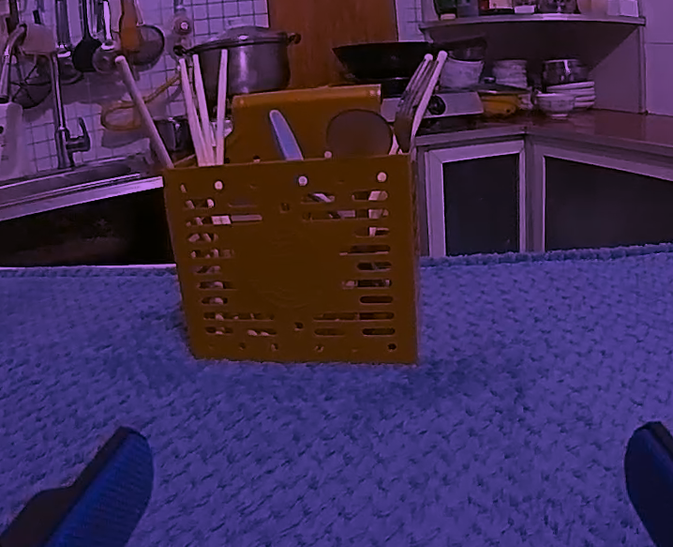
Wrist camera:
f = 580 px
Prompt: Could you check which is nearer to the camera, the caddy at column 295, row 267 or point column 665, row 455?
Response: Point column 665, row 455

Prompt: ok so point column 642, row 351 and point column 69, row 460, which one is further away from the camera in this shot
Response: Point column 642, row 351

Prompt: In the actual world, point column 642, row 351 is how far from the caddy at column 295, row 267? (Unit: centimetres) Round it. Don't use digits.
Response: Twenty-three centimetres

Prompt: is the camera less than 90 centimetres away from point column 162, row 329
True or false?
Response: True

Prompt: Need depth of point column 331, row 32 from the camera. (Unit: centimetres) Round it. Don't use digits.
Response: One hundred seventy-one centimetres

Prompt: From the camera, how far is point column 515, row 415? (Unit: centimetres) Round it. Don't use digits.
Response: Twenty-nine centimetres

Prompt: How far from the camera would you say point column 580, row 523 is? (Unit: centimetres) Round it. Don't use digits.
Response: Twenty-one centimetres

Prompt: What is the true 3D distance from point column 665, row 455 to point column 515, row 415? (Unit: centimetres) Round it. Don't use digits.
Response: Twenty-one centimetres

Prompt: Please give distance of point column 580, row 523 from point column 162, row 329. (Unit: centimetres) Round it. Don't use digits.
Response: Thirty-three centimetres

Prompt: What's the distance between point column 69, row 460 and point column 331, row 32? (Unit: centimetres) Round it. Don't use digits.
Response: One hundred sixty-seven centimetres

